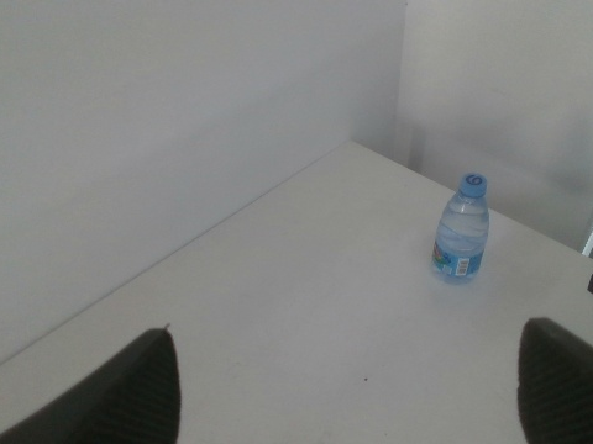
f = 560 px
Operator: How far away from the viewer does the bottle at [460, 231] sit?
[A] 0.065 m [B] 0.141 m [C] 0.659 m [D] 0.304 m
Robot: [C]
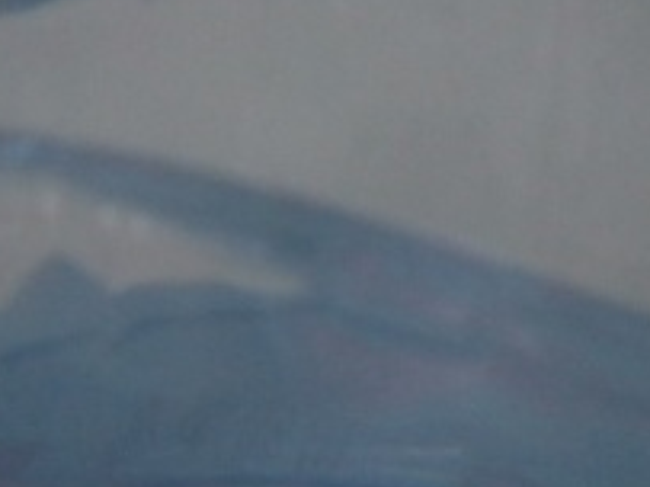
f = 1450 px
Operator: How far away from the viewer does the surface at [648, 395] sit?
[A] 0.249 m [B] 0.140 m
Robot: [A]
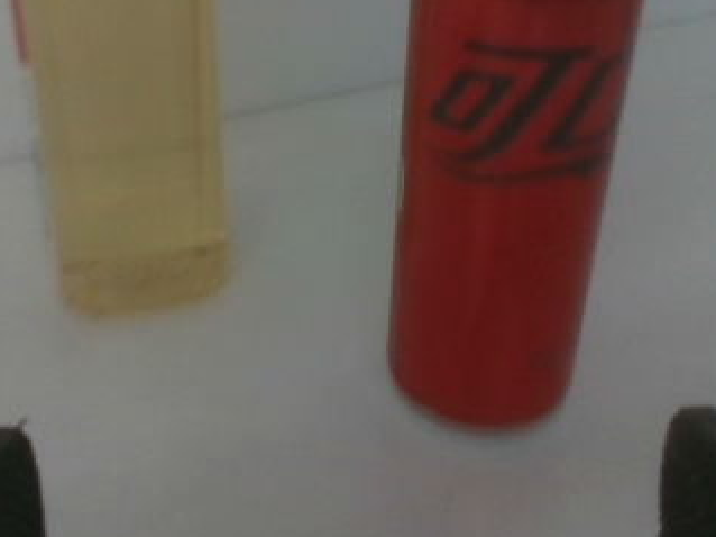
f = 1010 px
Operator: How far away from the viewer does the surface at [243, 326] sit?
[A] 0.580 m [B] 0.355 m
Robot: [B]
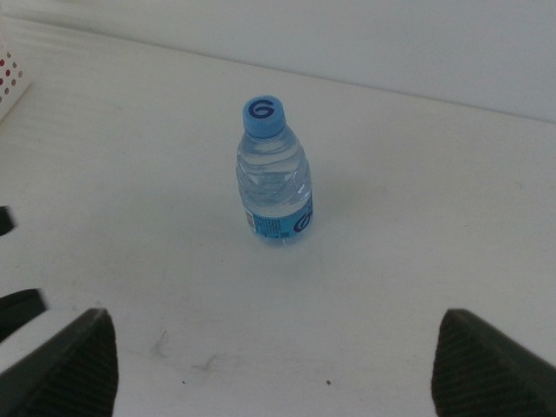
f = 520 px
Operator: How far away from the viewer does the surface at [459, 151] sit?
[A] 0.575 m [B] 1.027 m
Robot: [A]
